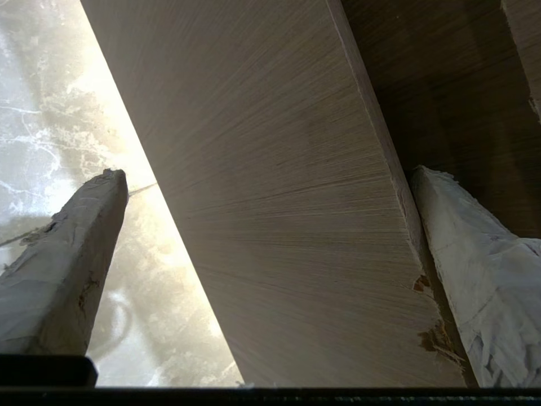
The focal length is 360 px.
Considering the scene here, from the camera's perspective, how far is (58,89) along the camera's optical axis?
1.569ft

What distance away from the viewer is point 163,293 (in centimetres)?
51.9

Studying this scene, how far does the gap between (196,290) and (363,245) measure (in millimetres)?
452

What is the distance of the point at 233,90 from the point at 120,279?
0.417m

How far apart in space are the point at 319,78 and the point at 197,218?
0.468ft

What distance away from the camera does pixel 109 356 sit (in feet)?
1.558

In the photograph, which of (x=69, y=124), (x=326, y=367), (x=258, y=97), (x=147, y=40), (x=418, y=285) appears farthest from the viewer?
(x=69, y=124)

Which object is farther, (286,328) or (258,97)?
(286,328)

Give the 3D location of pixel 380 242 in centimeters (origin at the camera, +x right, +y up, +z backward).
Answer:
(3.6, -1.3, -12.4)

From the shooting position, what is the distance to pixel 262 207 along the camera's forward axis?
0.561 feet

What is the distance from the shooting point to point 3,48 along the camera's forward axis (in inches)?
17.77

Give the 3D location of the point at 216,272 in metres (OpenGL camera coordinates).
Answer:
(-0.037, -0.047, -0.246)

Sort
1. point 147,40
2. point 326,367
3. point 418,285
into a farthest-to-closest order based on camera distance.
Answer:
point 147,40, point 326,367, point 418,285

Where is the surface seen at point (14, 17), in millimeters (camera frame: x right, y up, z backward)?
(-341, 247, -461)

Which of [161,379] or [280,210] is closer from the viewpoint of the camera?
[280,210]

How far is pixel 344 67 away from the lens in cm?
11.1

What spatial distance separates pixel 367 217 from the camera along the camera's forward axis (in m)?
0.124

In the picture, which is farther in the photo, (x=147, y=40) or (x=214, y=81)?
(x=147, y=40)

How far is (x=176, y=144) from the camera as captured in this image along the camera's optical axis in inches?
8.66

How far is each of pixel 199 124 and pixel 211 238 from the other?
0.076 metres

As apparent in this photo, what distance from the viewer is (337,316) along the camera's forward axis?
0.157m

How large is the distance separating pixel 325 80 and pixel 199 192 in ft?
0.404

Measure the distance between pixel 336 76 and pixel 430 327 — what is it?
3.27 inches
